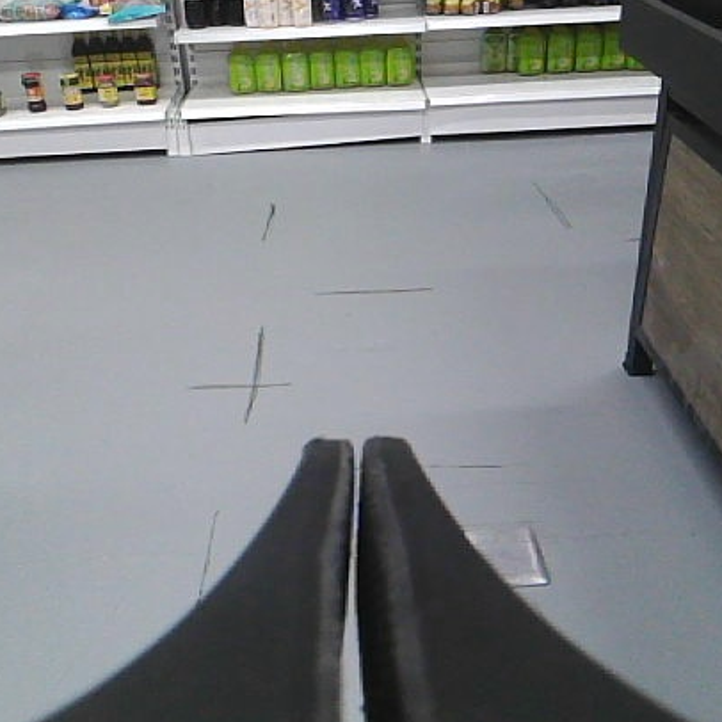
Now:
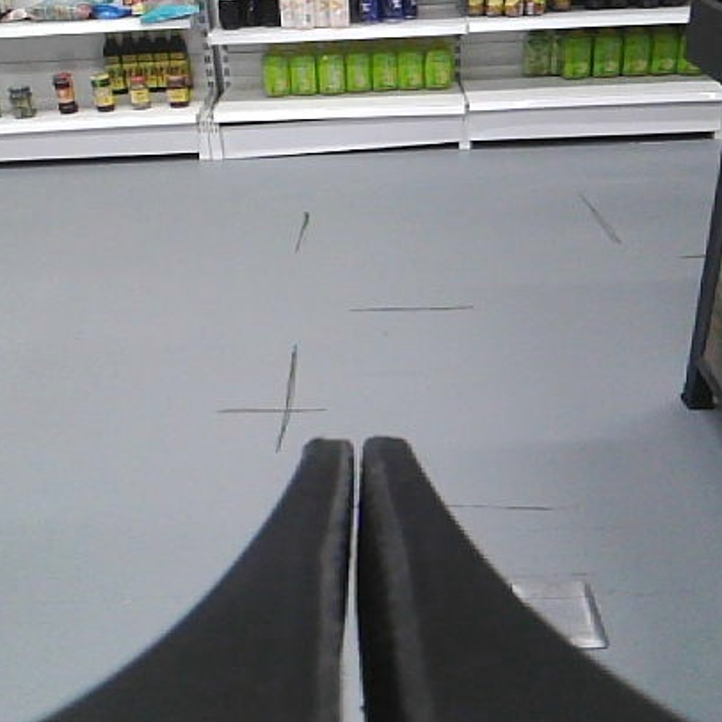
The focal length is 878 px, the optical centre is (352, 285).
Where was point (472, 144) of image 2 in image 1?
[432, 139]
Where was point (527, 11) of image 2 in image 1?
[483, 10]
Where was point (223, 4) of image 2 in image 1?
[189, 4]
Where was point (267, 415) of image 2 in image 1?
[236, 390]
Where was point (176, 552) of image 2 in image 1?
[152, 513]
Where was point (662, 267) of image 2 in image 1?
[610, 249]
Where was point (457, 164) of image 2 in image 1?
[419, 157]
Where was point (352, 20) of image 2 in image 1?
[315, 19]
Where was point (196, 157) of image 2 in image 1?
[164, 153]
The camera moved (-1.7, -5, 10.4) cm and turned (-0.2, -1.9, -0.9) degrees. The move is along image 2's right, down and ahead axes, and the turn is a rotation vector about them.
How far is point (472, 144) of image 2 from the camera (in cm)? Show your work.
In image 1: (432, 139)
Lens distortion: small
Without the rotation = (432, 139) rotated by (0.2, 1.9, 0.9) degrees = (464, 137)
Shift in x = 464 − 472 = -8 px, too small to triangulate
Depth ≈ 319.7 cm
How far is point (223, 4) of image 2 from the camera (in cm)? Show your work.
In image 1: (189, 4)
Lens distortion: small
Without the rotation = (189, 4) rotated by (0.2, 1.9, 0.9) degrees = (223, 0)
Shift in y = 0 − 4 = -4 px, too small to triangulate
Depth ≈ 312.8 cm
